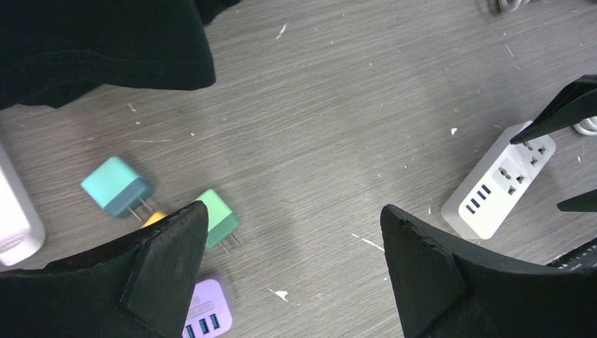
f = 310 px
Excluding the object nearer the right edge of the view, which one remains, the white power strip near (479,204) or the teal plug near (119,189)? The teal plug.
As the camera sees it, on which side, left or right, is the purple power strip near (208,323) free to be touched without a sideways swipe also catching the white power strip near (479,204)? Left.
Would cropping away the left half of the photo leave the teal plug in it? No.
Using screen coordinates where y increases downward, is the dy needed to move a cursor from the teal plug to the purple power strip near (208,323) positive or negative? Positive.
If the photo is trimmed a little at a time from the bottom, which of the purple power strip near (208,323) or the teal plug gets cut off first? The purple power strip.
